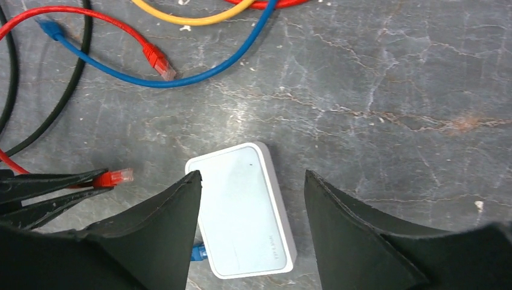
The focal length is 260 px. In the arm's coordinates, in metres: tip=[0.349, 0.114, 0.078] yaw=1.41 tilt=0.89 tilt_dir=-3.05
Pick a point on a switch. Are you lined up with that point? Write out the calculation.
Switch: pixel (242, 211)
Where the gripper would land if it went straight down: (276, 164)
Offset right in the picture ≈ -0.024 m
Offset up in the picture ≈ -0.036 m
Picture right, in the arm's axes = (cos(yaw), sin(yaw)) = (cos(1.41), sin(1.41)) = (0.160, 0.987)
Picture up, in the arm's axes = (-sin(yaw), cos(yaw)) = (-0.987, 0.160)
Move = offset right × picture right + offset up × picture up = -0.024 × (0.160, 0.987) + (-0.036) × (-0.987, 0.160) = (0.032, -0.029) m
New position = tip + move = (0.349, 0.114) + (0.032, -0.029) = (0.381, 0.085) m
Length of the move = √(0.032² + (-0.029)²) = 0.043 m
Lined up (within 0.02 m)? 0.043 ≥ 0.02, so no
